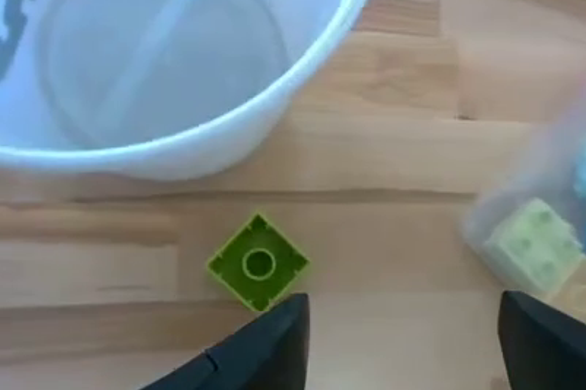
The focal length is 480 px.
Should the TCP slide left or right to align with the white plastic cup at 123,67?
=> Left.
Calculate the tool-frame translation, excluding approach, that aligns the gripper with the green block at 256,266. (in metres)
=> Left 0.056 m; down 0.027 m.
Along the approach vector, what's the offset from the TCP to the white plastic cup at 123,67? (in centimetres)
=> Approx. 12.8 cm.
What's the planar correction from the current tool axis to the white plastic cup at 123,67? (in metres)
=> Left 0.121 m; up 0.051 m.
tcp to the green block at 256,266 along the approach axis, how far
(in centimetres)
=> Approx. 8.3 cm.
